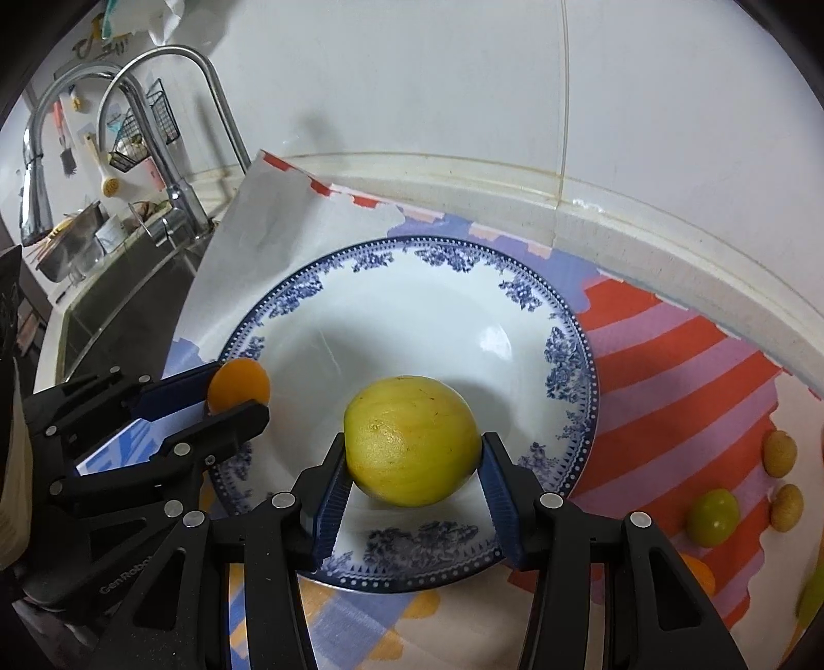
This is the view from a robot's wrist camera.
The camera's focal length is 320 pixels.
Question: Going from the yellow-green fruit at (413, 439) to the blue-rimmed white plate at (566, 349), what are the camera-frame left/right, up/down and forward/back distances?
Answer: 7.9 cm right / 2.9 cm up / 5.6 cm forward

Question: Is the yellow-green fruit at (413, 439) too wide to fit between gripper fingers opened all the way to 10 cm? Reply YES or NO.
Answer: NO

